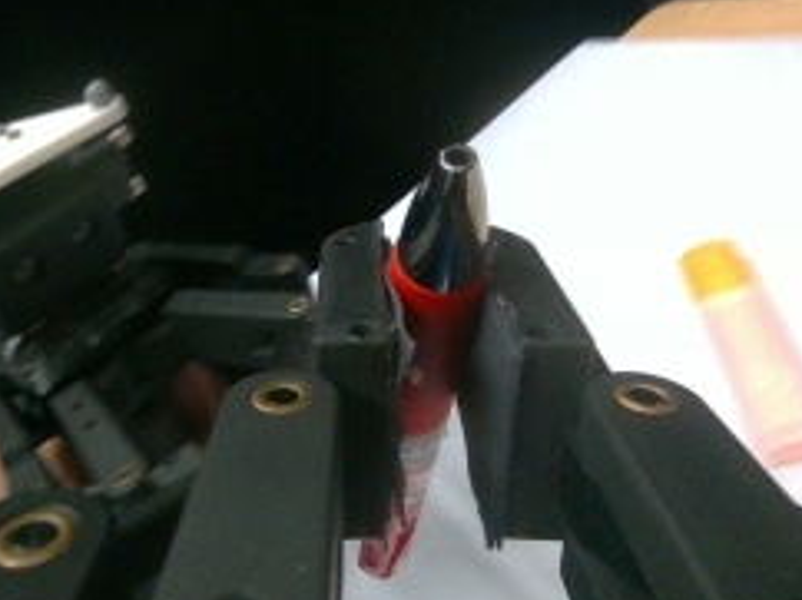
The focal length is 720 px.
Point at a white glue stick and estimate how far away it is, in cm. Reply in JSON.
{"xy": [787, 416], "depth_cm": 25.3}
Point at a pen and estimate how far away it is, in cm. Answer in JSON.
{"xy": [435, 266], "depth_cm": 8.7}
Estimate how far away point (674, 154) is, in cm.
43.0
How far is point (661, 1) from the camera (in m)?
1.40
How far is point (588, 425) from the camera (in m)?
0.07
